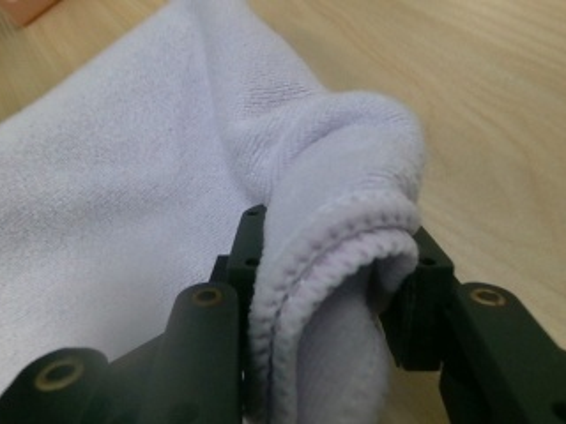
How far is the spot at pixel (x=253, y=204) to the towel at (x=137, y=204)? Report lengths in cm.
5.7 cm
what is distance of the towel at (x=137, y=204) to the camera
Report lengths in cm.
16.4 cm
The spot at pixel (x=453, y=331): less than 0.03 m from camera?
nope
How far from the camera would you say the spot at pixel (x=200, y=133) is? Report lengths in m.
0.168 m
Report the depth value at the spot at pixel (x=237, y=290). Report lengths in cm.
7.6 cm
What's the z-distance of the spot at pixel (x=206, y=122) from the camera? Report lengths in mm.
169 mm
